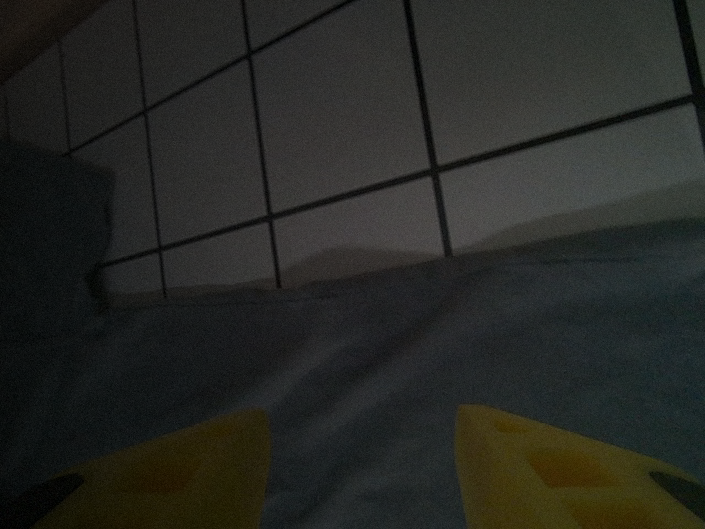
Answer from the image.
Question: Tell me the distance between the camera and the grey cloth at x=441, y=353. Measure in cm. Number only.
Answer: 20.0

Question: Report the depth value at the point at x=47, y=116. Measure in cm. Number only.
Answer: 37.2

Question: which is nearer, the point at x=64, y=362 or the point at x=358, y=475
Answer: point at x=358, y=475

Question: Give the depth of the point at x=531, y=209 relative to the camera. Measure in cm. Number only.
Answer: 18.1

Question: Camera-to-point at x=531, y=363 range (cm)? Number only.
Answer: 18.1

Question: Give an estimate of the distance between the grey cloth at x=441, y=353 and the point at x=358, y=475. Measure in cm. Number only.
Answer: 7.9

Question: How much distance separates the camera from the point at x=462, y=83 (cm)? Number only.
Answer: 19.5

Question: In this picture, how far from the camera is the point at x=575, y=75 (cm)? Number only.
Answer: 17.3

